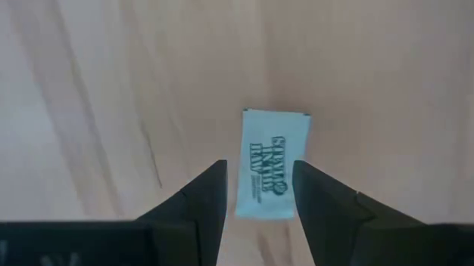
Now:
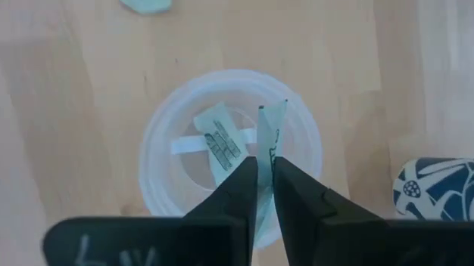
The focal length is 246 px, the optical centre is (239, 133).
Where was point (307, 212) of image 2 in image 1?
on the gripper
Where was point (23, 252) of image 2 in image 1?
[231, 27]
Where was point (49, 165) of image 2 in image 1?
out of view
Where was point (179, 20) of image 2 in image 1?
out of view
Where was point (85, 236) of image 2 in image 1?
on the gripper
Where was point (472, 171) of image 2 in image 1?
out of view
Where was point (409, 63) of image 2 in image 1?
out of view
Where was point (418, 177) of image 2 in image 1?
out of view
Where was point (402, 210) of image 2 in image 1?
out of view
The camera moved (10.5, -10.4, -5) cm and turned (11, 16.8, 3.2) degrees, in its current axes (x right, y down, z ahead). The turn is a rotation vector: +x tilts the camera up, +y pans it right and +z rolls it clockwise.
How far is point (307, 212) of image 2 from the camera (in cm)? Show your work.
In image 1: it moves with the camera, so can't triangulate
Estimated depth ≈ 6.6 cm
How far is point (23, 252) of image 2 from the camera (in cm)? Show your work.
In image 1: (231, 27)
Lens distortion: small
Corrected for the turn = (231, 27) rotated by (-11, -16.8, -3.2) degrees = (154, 78)
Disparity in y = 78 - 252 = -174 px
Pixels from centre = 78 - 133 = -55 px
Depth = (focal length · move down - pixels from centre · move ahead) / disparity = (246 · (-10.4) - (-55) · (-5)) / (-174) = (-2558.4 - 275) / (-174) = -2833.4 / (-174) = 16.3 cm
